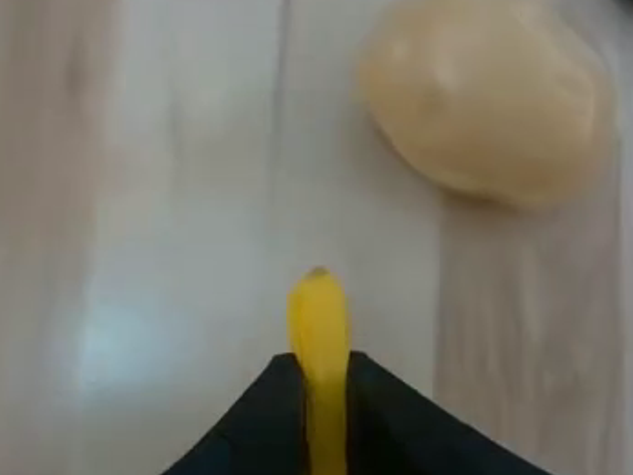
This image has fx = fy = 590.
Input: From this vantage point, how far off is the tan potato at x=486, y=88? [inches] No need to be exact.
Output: 5 inches.
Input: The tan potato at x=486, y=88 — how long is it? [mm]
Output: 57 millimetres.
